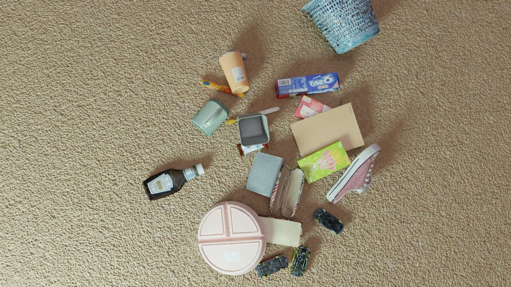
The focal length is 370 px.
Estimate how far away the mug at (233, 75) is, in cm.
119.7
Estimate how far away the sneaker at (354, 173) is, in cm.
117.6
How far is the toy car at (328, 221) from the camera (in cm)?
119.1
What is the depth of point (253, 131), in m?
1.117
